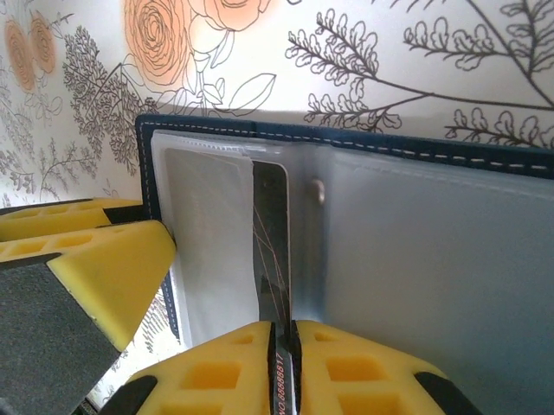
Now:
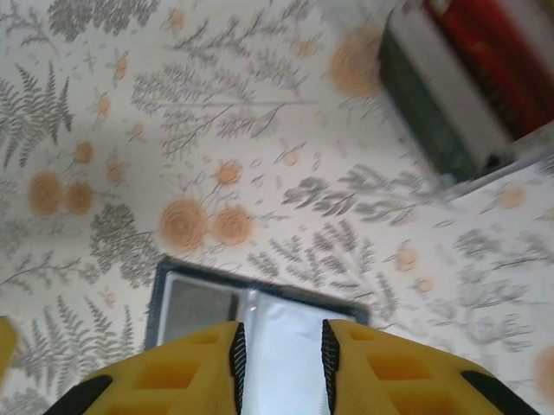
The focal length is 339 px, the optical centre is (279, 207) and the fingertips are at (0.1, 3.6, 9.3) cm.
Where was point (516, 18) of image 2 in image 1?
out of view
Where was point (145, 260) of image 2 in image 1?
[130, 121]
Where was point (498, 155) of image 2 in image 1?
out of view
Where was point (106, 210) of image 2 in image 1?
[69, 49]
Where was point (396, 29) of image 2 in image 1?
out of view
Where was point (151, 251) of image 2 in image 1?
[132, 100]
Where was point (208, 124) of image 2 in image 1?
out of view
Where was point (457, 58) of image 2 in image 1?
out of view
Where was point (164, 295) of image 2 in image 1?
[157, 182]
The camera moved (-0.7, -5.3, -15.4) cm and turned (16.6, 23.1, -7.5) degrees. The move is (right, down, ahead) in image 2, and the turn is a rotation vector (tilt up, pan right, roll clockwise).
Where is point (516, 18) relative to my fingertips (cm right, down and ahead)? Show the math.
Same point in image 1: out of view, so can't triangulate
Estimated depth ≈ 12.9 cm
Right of the camera = (x − centre x) × depth ÷ focal length = (516 − 279) × 12.9 ÷ 339 = 9.0 cm
Down from the camera = (y − centre y) × depth ÷ focal length = (18 − 207) × 12.9 ÷ 339 = -7.2 cm
Offset = (right, down, depth) − fingertips = (9.0, -7.2, 12.9) − (0.1, 3.6, 9.3) = (8.9, -10.8, 3.6) cm
Would closing now pinch that exact spot? no
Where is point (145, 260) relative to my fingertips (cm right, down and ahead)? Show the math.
Same point in image 1: (130, 121)
Lens distortion: small
Without the rotation = (130, 121) rotated by (-16.6, -23.1, 7.5) degrees = (-57, 177)
Parallax in x = -57 − 145 = -202 px
Pixels from centre = -57 − 279 = -336 px
Depth = (focal length × move right − pixels from centre × move ahead) ÷ parallax = (339 × (-0.7) − (-336) × (-15.4)) ÷ (-202) = (-237.3 − 5174.4) ÷ (-202) = -5411.7 ÷ (-202) = 26.8 cm
Right of the camera = (x − centre x) × depth ÷ focal length = (145 − 279) × 26.8 ÷ 339 = -10.6 cm
Down from the camera = (y − centre y) × depth ÷ focal length = (260 − 207) × 26.8 ÷ 339 = 4.2 cm
Offset = (right, down, depth) − fingertips = (-10.6, 4.2, 26.8) − (0.1, 3.6, 9.3) = (-10.7, 0.6, 17.5) cm
Would closing now pinch that exact spot? no
